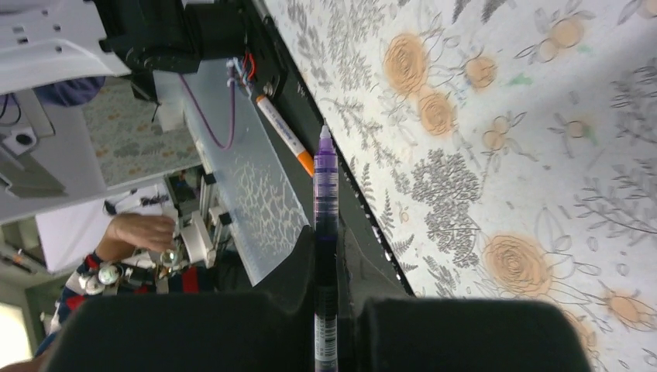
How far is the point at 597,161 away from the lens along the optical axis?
151 mm

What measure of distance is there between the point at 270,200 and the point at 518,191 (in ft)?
1.28

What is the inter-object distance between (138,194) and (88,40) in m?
3.02

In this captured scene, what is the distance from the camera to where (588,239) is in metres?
0.16

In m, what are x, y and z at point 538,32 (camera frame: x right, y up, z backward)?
(0.097, 0.074, -0.156)

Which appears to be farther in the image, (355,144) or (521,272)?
(355,144)

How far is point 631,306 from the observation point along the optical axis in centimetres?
15.8

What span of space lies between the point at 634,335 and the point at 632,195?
71 mm

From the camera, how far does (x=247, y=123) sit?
1.661 ft

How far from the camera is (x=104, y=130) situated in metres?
2.06

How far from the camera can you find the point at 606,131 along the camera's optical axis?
146 millimetres

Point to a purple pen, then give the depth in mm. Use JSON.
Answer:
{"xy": [325, 178], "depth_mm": 134}

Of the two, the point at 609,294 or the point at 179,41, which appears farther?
the point at 179,41

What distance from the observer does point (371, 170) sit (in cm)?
29.2

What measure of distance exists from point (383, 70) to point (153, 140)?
2.25 m

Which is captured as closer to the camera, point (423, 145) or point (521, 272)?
point (521, 272)

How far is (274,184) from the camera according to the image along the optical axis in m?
0.48

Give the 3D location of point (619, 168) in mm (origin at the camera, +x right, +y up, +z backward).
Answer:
(127, 9, -146)
